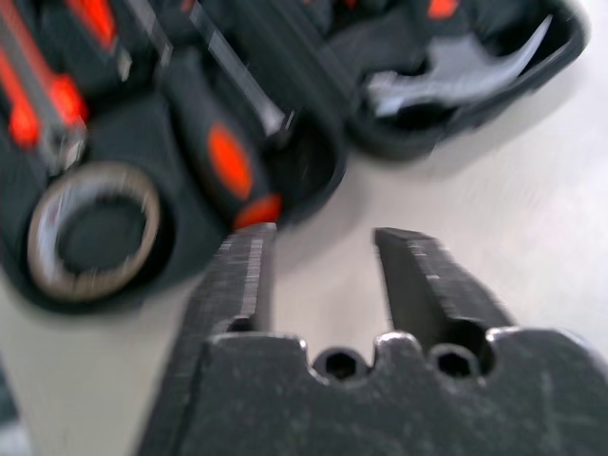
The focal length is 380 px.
Operator: Depth of point (193, 22) from the viewer? Roughly is fine.
Robot: 19 cm
Operator: Estimate how far from the lens point (235, 142) is. Roughly is fine.
Robot: 17 cm
Operator: what is distance of point (316, 161) to the camera
Roughly is fine.
Robot: 17 cm
Operator: i need the depth for point (348, 297)
Roughly is fine.
Robot: 15 cm
Operator: Any idea how far point (316, 161) is from point (239, 298)? Roughly is fine.
Robot: 11 cm
Operator: Does point (37, 302) sit beyond the 30 cm mark from the camera? Reply YES or NO.
Robot: NO
